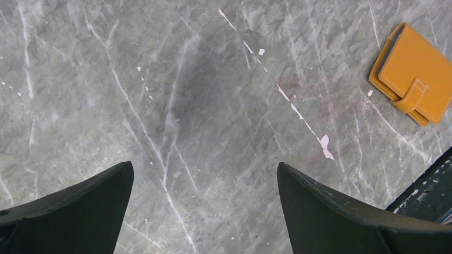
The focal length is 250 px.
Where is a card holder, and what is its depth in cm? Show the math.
Location: (413, 74)
Edges: (382, 48), (448, 106)
Size in the image = sqrt((448 - 382)^2 + (106 - 48)^2) = 88 px
Real size: about 10.7 cm
Depth = focal length * real size / size in the image = 250 * 10.7 / 88 = 30.4 cm
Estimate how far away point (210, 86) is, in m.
0.27
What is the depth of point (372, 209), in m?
0.08
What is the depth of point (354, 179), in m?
0.31
